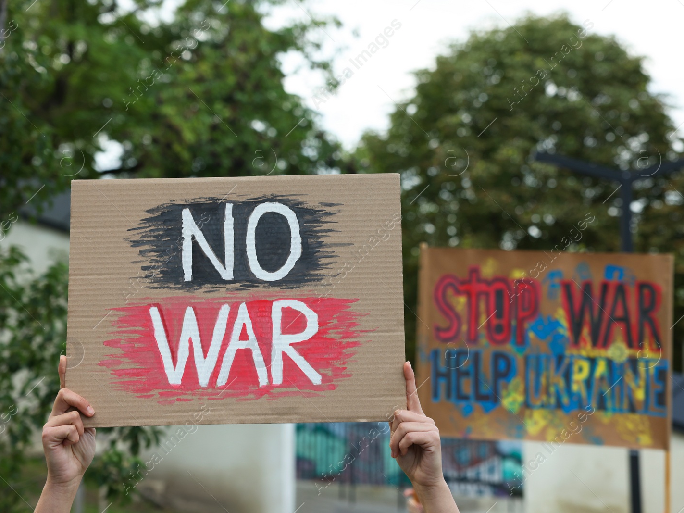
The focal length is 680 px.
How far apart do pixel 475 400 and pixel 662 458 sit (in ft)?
15.7

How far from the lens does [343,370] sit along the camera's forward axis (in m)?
2.01

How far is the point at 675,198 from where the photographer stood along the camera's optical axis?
52.9 feet

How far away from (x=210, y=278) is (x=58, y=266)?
223 cm

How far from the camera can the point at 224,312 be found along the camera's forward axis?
206 centimetres

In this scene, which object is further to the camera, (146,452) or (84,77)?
(84,77)

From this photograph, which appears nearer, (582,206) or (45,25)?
(45,25)

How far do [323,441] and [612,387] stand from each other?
8417 millimetres

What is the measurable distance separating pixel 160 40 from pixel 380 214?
1055cm

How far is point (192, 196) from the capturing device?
6.89ft

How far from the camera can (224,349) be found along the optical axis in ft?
6.70

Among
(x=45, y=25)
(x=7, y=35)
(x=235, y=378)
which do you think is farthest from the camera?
(x=45, y=25)

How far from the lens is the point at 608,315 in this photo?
4401 millimetres

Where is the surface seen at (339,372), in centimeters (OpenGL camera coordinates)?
(-1, -34, -201)

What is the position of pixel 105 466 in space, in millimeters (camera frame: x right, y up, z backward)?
(-1271, -1132, -3675)

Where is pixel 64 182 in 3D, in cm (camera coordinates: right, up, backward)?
(-166, 44, -408)

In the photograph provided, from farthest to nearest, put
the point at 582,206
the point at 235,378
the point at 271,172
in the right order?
the point at 582,206, the point at 271,172, the point at 235,378

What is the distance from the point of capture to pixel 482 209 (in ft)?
52.7

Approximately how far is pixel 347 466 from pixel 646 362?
9.35 metres

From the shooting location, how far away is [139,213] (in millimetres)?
2078

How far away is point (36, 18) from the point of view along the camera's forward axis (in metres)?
11.2

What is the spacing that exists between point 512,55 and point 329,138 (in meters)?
9.81

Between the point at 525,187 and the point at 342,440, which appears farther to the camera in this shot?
the point at 525,187
